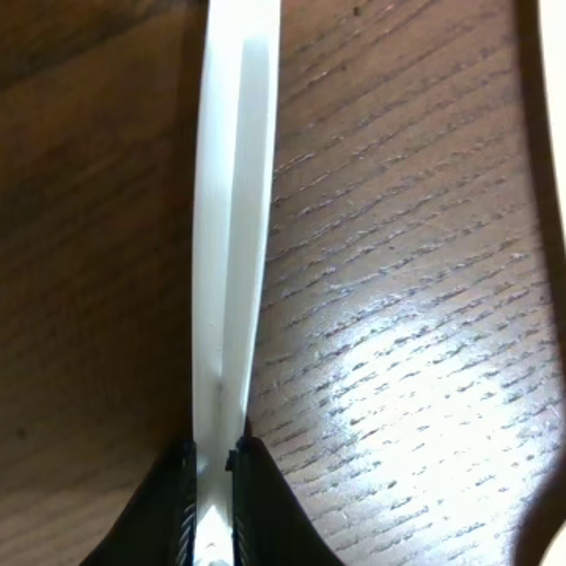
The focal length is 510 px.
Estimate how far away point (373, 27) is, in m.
0.077
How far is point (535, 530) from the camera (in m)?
0.102
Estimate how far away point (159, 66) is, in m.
0.077
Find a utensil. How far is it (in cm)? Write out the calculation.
Pixel: (230, 162)
Edge pixels: (192, 279), (259, 283)
Apparent size = √((259 − 192)² + (283 − 279)²) = 67 px
True size ≈ 1.1 cm
Depth = focal length × true size ÷ apparent size = 510 × 1.1 ÷ 67 = 8.4 cm
